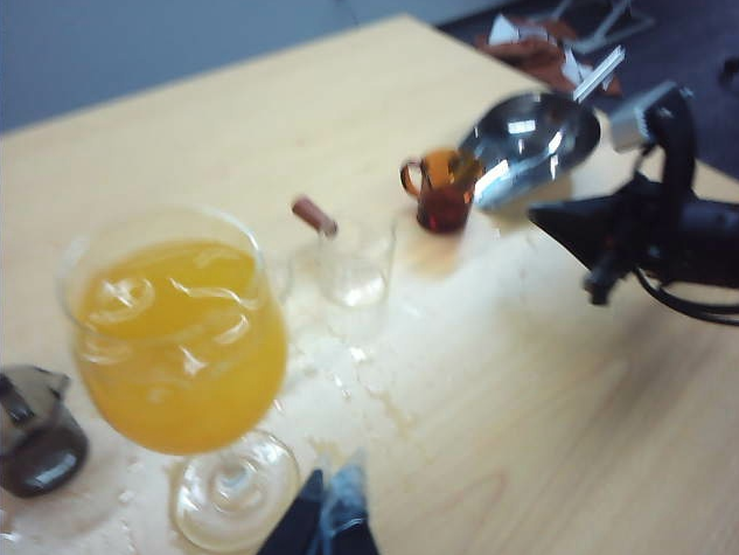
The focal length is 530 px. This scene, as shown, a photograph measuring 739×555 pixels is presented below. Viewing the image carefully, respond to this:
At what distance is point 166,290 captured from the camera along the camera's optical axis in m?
0.196

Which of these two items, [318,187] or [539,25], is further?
[539,25]

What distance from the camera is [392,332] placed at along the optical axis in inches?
16.36

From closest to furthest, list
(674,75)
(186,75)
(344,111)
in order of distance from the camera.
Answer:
(344,111), (186,75), (674,75)

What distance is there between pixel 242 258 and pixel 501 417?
0.788ft

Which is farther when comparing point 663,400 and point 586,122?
point 586,122

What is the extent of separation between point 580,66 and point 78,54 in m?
2.009

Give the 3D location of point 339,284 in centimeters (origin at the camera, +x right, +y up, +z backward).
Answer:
(-2.6, -0.6, -44.7)

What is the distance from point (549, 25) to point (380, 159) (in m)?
2.595

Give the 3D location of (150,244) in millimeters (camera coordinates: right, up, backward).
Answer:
(-85, 13, -208)

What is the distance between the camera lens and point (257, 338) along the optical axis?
0.193 m

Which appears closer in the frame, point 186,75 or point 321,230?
point 321,230

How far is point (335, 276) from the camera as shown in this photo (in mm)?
453

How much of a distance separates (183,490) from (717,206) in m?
0.382

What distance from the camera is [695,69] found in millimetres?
2621

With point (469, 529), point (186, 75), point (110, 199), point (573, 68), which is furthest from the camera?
point (573, 68)

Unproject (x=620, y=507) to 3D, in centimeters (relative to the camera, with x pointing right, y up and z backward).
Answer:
(15.8, -14.5, -33.2)

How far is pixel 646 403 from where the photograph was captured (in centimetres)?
38.4

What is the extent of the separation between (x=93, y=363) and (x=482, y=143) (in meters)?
0.467

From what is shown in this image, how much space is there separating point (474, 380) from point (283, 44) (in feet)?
6.439

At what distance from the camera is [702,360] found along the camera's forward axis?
0.412 meters

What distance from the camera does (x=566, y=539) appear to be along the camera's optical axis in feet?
1.041

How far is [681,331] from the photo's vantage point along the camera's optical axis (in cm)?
43.2
